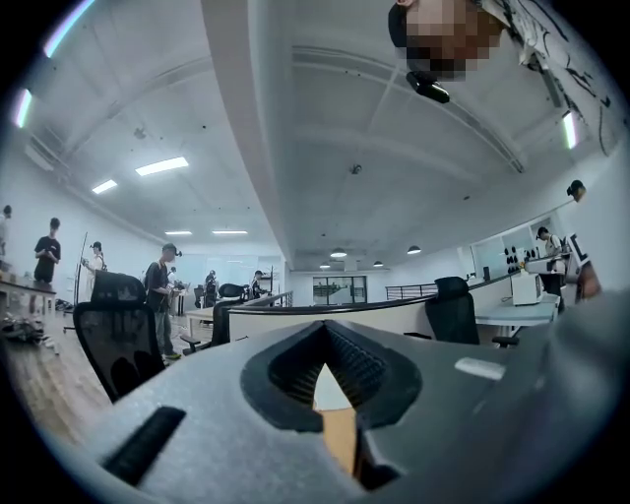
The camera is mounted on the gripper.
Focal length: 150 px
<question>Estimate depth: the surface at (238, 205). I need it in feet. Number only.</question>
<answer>13.6</answer>
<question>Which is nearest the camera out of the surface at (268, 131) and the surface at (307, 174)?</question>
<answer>surface at (268, 131)</answer>
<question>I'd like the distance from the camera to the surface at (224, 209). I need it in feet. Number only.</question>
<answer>13.9</answer>
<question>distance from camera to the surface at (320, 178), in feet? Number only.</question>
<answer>10.7</answer>
